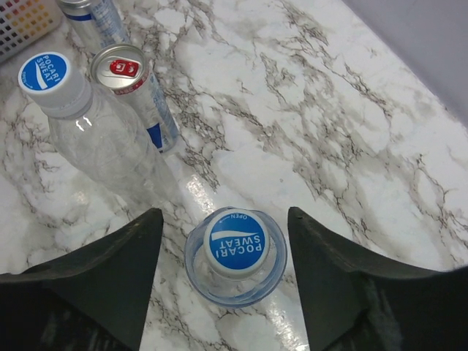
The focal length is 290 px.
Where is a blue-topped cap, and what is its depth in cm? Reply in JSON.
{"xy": [236, 240], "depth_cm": 12.6}
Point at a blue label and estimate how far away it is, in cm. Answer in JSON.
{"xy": [46, 69], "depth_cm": 15.6}
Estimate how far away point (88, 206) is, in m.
0.349
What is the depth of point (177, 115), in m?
0.389
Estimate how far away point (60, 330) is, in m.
0.064
